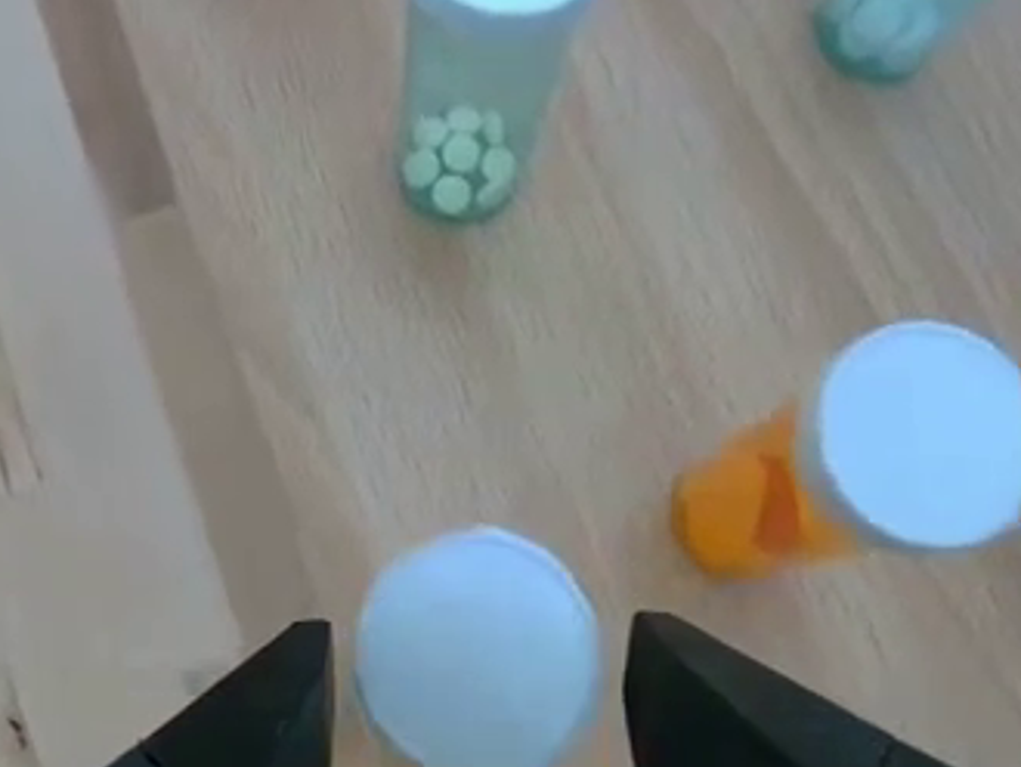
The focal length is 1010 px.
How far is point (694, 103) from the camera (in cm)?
18.4
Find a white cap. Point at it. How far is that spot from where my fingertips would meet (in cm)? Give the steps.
Where the fingertips would meet: at (487, 662), depth ≈ 10.9 cm
White cap: at (481, 638), depth ≈ 9.8 cm
Ahead = object depth − fingertip depth = 9.8 − 10.9 = -1.1 cm
Right of the fingertips ≈ -0.2 cm
Down from the fingertips ≈ -0.4 cm
Straight-line distance = √(ahead² + right² + down²) = √((-1.1)² + (-0.2)² + (-0.4)²) = 1.2 cm
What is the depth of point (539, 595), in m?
0.099
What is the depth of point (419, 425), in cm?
17.2
